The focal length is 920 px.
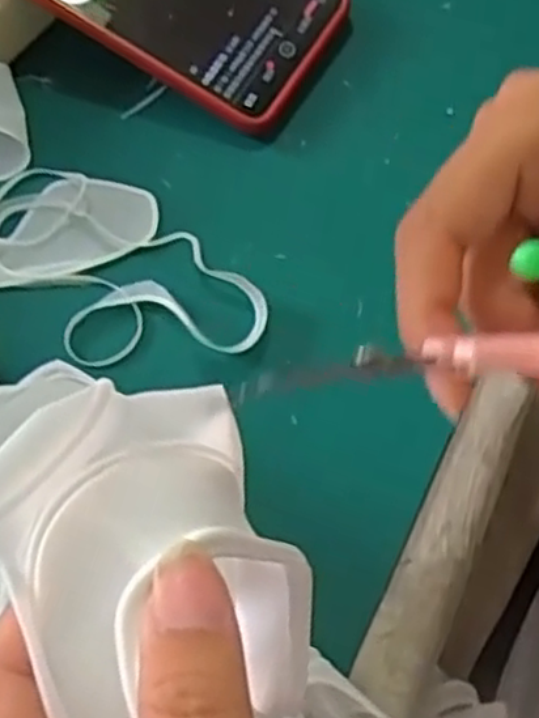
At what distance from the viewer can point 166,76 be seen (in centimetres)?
37.6

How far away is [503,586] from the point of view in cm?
34.3

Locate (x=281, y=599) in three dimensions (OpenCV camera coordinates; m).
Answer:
(0.003, 0.060, 0.229)

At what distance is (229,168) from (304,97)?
0.045m

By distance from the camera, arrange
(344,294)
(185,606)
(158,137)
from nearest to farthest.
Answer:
1. (185,606)
2. (344,294)
3. (158,137)

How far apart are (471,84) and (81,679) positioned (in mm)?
292

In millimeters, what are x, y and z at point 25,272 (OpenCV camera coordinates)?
(-95, -34, 370)

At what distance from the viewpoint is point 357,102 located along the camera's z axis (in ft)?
1.255

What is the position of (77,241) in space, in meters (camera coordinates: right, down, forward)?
(-0.075, -0.046, 0.371)

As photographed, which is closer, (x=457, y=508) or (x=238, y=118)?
(x=457, y=508)

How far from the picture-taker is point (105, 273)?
36.4 centimetres

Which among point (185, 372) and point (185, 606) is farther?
point (185, 372)

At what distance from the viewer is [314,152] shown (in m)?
0.376

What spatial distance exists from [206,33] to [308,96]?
4.8cm

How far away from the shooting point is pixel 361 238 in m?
0.360

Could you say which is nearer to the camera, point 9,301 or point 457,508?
point 457,508

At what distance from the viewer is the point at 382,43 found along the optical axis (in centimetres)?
39.3

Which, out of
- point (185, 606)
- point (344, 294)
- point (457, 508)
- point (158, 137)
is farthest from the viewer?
point (158, 137)

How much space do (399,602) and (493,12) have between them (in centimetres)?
25.7

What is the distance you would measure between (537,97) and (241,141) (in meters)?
0.186

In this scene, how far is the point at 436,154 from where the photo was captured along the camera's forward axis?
0.368 meters

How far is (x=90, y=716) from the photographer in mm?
185

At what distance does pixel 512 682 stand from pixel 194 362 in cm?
16.5
